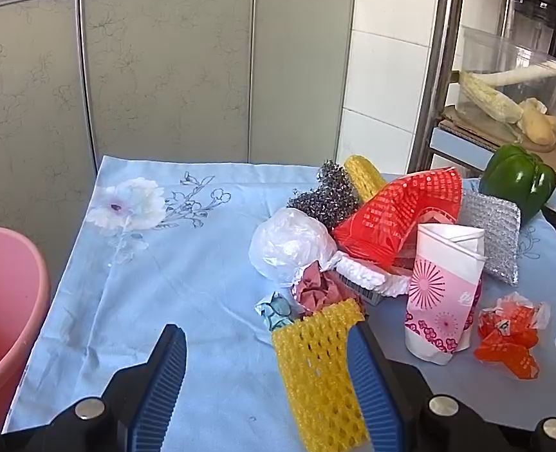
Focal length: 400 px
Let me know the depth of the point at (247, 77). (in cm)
87.5 centimetres.
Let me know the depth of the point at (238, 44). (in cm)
81.0 centimetres.
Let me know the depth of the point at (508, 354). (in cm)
22.7 centimetres.
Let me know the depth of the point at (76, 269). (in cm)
28.2 centimetres.
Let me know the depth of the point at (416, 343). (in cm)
24.8 centimetres.
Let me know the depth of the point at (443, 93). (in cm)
55.6 centimetres.
